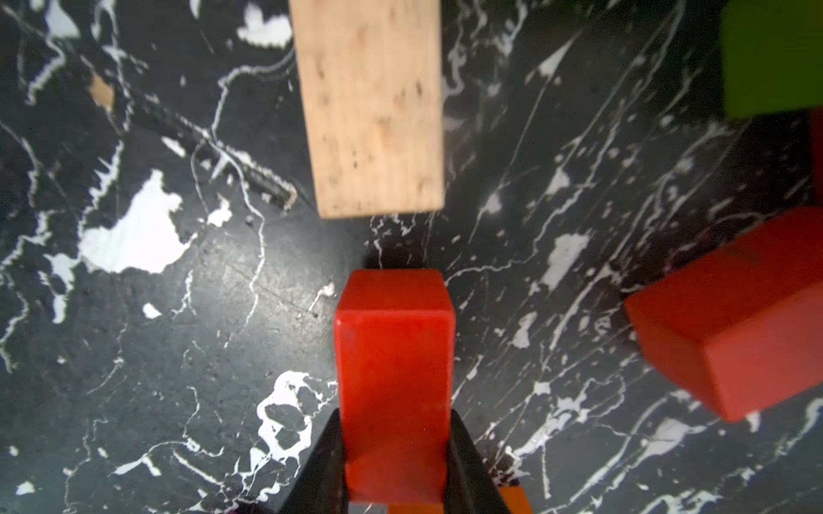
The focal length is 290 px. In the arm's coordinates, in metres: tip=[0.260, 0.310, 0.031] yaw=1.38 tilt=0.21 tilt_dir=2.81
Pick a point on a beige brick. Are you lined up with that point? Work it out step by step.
Beige brick: at (373, 106)
Going straight down, the gripper lands at: (402, 424)
Error right in the image ≈ -0.007 m
Error up in the image ≈ 0.088 m
Image right, in the arm's axes = (cos(yaw), sin(yaw)) = (cos(1.38), sin(1.38)) = (0.190, 0.982)
Image up, in the arm's axes = (-sin(yaw), cos(yaw)) = (-0.982, 0.190)
Move = error right · image right + error up · image up = -0.007 · (0.190, 0.982) + 0.088 · (-0.982, 0.190) = (-0.088, 0.010) m
New position = tip + move = (0.260, 0.310) + (-0.088, 0.010) = (0.172, 0.320) m
Distance to move = √((-0.088)² + 0.010²) = 0.089 m
Lined up (within 0.02 m)? 0.089 ≥ 0.02, so no
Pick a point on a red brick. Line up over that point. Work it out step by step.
Red brick: at (394, 347)
Going straight down, the gripper lands at: (402, 424)
Error right in the image ≈ -0.002 m
Error up in the image ≈ 0.036 m
Image right, in the arm's axes = (cos(yaw), sin(yaw)) = (cos(1.38), sin(1.38)) = (0.190, 0.982)
Image up, in the arm's axes = (-sin(yaw), cos(yaw)) = (-0.982, 0.190)
Move = error right · image right + error up · image up = -0.002 · (0.190, 0.982) + 0.036 · (-0.982, 0.190) = (-0.036, 0.005) m
New position = tip + move = (0.260, 0.310) + (-0.036, 0.005) = (0.224, 0.315) m
Distance to move = √((-0.036)² + 0.005²) = 0.036 m
Already lined up (within 0.02 m)? 0.036 ≥ 0.02, so no
